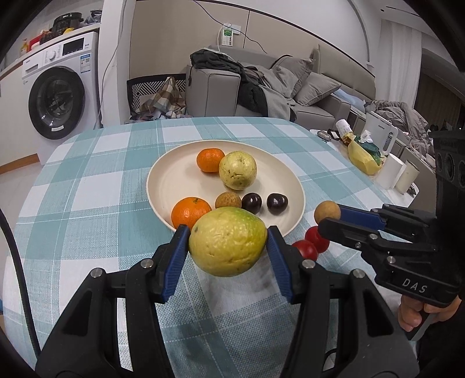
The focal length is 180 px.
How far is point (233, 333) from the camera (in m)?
0.106
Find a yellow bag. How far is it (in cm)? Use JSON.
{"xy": [363, 157], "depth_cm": 52.1}
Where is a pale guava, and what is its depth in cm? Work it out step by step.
Pixel: (237, 171)
Opposite edges: (218, 170), (257, 170)
Size in the image = 257 − 218 = 39 px
Physical size ≈ 4.6 cm
Depth = focal length × physical size / size in the image = 180 × 4.6 / 39 = 21.2 cm
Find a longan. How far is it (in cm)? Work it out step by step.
Pixel: (228, 200)
Opposite edges: (215, 200), (241, 199)
Size in the image = √((241 − 215)² + (200 − 199)²) = 26 px
Physical size ≈ 2.7 cm
Depth = focal length × physical size / size in the image = 180 × 2.7 / 26 = 18.7 cm
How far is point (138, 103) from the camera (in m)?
1.321
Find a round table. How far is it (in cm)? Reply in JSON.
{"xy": [87, 189], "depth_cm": 19.9}
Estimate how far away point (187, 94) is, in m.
1.356
